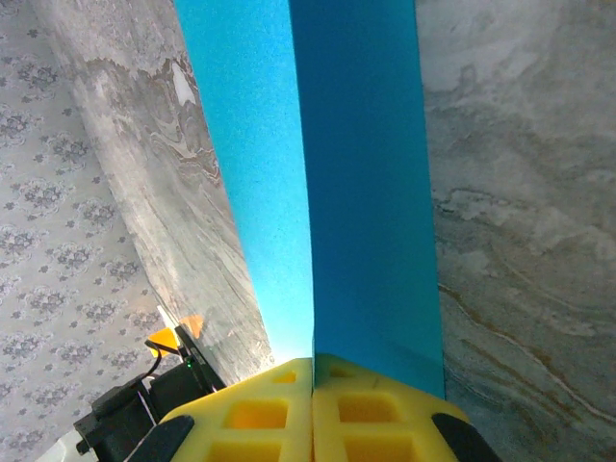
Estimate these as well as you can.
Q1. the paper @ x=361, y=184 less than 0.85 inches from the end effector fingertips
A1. nope

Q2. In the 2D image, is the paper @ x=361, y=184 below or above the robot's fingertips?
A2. above

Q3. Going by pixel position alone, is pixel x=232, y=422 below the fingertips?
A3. yep

